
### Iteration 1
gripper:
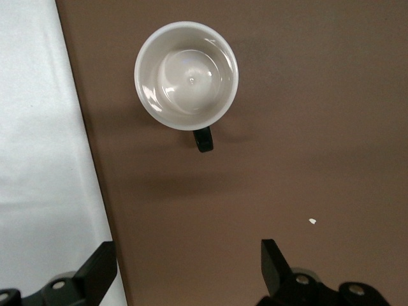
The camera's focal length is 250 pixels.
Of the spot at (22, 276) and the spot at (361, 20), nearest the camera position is the spot at (361, 20).

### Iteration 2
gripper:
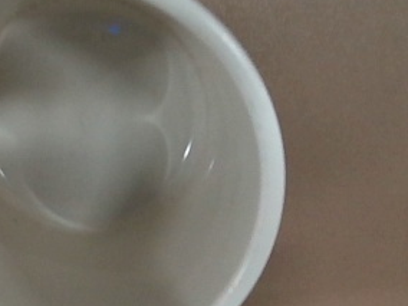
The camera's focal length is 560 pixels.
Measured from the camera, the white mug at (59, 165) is 19.8 cm away.
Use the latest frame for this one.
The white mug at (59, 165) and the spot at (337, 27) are 10.9 cm apart.

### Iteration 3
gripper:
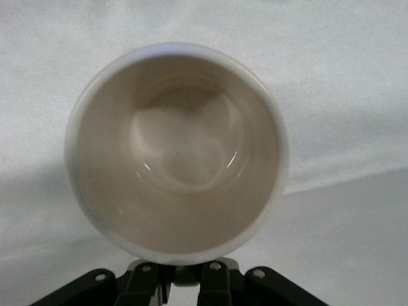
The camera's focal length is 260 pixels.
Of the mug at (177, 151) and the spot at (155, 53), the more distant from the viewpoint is the mug at (177, 151).
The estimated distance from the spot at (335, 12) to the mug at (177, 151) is 17.9 cm.
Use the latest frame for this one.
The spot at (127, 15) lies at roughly 21.4 cm from the camera.
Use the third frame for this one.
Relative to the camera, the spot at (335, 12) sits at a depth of 21.6 cm.
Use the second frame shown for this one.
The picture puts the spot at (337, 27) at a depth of 19.8 cm.
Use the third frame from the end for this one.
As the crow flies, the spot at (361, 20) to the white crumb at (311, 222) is 26.7 cm.
